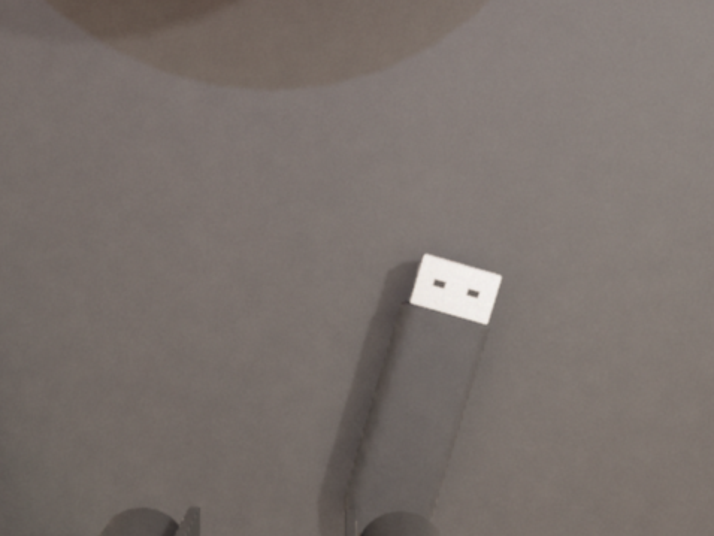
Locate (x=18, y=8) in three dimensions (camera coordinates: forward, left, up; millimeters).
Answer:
(121, 57, 44)

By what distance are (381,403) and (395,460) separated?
0.01 meters

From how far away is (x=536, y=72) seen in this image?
0.13 meters

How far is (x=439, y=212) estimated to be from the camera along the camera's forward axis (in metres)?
0.13

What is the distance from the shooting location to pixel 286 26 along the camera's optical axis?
125 mm

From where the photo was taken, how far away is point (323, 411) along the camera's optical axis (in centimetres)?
13.0

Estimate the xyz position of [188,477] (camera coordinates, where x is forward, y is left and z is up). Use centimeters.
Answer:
(12.9, 3.1, -3.8)

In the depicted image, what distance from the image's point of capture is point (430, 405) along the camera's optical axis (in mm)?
124

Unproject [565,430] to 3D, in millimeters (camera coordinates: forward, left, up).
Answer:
(133, -39, -30)

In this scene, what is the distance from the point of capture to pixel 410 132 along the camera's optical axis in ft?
0.42

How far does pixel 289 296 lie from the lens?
0.420 feet

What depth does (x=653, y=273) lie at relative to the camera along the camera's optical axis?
133 mm

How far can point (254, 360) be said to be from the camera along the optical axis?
0.13 meters
